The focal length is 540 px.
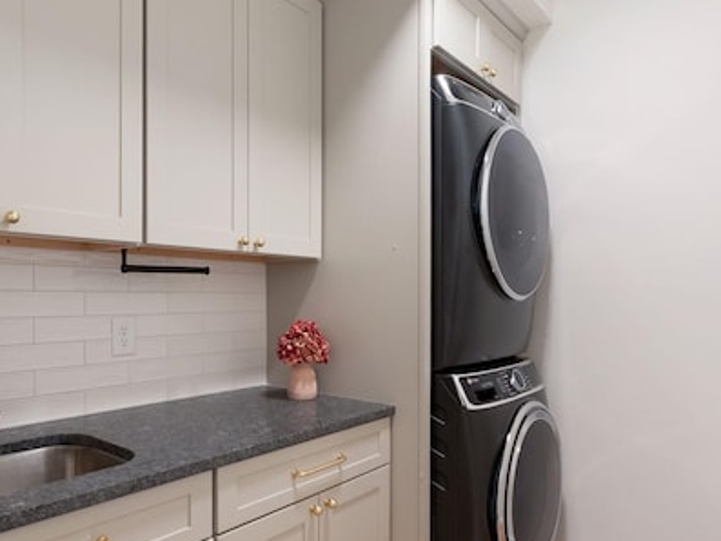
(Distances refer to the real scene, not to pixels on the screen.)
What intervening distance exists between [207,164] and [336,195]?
0.53 meters

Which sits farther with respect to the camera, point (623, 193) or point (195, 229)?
point (623, 193)

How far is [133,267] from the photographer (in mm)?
1648

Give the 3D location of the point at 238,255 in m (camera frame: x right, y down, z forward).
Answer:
(-0.43, -0.05, 1.85)

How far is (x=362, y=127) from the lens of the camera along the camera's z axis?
6.40 ft

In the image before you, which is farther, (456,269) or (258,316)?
(258,316)

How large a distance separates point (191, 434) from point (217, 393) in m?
0.58

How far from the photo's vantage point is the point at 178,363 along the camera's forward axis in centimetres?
184

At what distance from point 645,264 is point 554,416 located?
71 cm

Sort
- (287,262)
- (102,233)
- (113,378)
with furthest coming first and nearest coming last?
1. (287,262)
2. (113,378)
3. (102,233)

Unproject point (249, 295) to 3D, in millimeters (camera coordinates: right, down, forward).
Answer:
(-450, 100, 2124)

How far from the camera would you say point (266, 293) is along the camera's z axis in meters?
2.19

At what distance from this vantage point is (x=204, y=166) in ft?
5.28

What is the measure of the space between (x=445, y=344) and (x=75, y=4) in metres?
1.41

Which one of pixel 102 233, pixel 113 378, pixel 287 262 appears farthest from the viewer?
pixel 287 262

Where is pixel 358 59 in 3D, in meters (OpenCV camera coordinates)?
(-0.02, -0.74, 1.98)

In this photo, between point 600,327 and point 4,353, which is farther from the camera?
point 600,327

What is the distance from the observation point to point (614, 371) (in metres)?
2.25

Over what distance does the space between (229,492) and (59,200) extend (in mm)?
826

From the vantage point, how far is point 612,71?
2.32 meters

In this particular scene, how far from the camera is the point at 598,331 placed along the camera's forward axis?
7.51 feet

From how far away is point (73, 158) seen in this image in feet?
4.23

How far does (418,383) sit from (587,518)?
111cm
